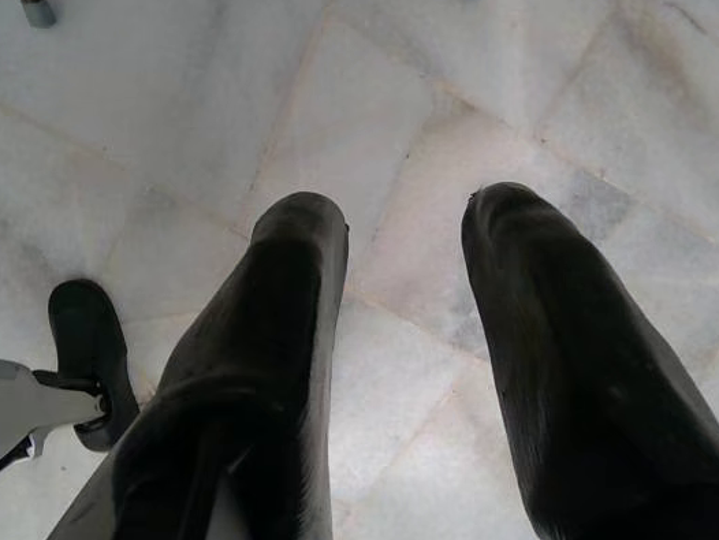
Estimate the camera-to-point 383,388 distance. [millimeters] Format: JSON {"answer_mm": 667}
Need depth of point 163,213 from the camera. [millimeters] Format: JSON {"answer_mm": 648}
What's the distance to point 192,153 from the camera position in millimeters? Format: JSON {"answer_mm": 643}
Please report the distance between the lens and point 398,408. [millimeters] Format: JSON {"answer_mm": 669}
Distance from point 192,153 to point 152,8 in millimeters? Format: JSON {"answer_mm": 171}
